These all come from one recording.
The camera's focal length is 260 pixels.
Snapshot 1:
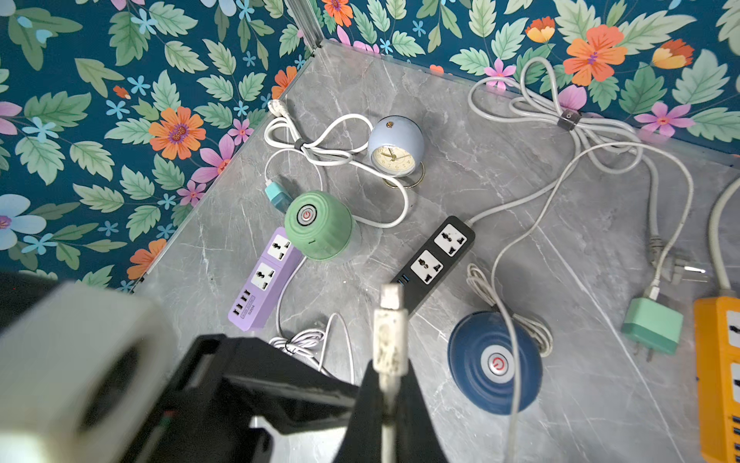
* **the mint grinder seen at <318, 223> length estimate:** 0.119 m.
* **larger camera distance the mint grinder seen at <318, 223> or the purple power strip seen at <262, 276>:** The purple power strip.
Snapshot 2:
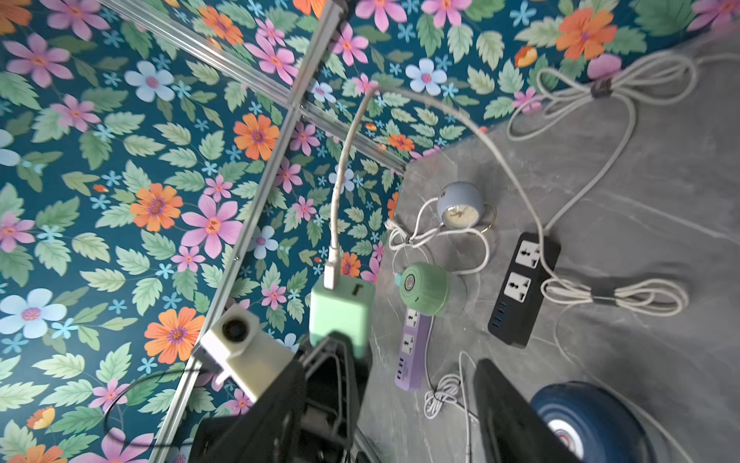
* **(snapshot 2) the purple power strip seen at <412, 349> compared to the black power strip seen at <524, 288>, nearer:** The black power strip.
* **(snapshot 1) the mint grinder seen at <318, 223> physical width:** 0.083 m.
